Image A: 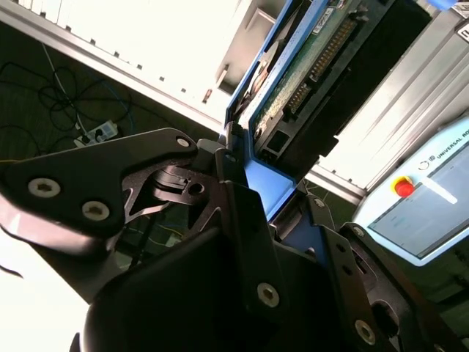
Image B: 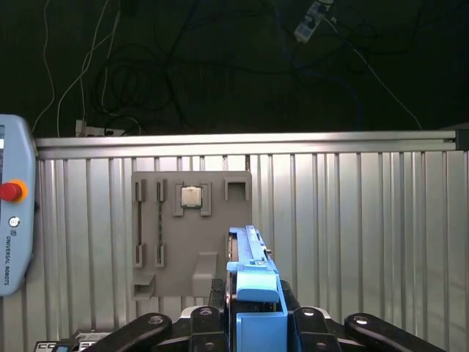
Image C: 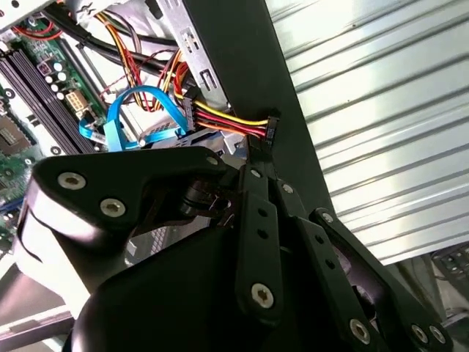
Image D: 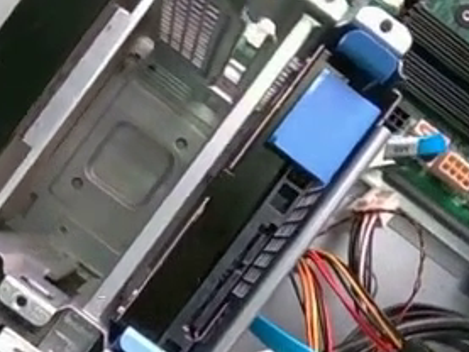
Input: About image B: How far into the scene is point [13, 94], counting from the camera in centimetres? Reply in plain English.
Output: The camera sees point [13, 94] at a depth of 132.9 centimetres.
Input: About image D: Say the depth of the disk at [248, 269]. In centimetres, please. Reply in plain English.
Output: The distance between the lens and the disk at [248, 269] is 20.3 centimetres.
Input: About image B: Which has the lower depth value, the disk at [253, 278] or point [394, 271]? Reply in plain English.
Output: Out of the disk at [253, 278] and point [394, 271], closest to the camera is the disk at [253, 278].
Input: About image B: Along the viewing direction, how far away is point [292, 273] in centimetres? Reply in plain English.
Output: Point [292, 273] sits 51.7 centimetres from the camera.
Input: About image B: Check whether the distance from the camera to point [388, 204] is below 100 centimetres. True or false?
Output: true
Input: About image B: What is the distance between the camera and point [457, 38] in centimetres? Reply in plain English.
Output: Looking through the camera, point [457, 38] is about 138.0 centimetres away.
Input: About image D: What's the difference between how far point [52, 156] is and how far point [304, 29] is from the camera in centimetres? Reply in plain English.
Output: Along the viewing axis, point [52, 156] lies beyond point [304, 29] by 13.6 centimetres.
